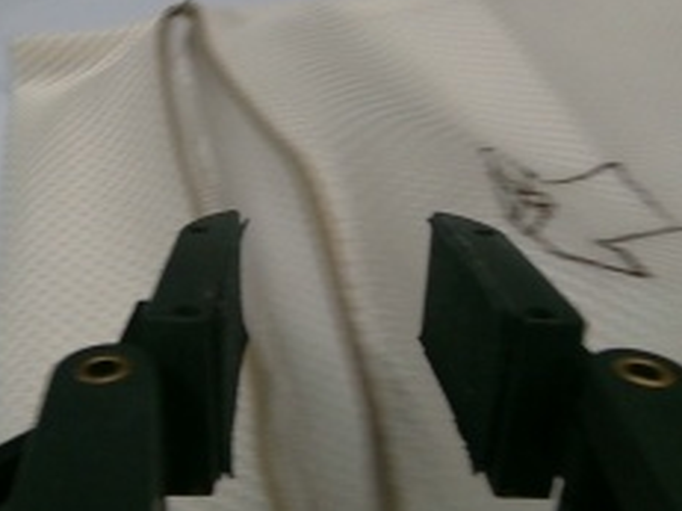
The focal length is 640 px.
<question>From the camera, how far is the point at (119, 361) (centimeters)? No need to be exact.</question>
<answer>Approximately 7 cm.</answer>
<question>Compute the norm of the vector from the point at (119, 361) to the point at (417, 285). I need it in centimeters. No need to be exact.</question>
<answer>Just about 8 cm.</answer>
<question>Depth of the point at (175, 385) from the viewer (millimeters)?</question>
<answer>That's 74 mm.</answer>
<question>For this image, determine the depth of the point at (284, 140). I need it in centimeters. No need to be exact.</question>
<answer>It's about 16 cm away.</answer>
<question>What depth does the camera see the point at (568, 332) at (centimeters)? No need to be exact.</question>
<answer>8 cm from the camera.</answer>
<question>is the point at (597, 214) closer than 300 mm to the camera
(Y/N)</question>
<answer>Y</answer>
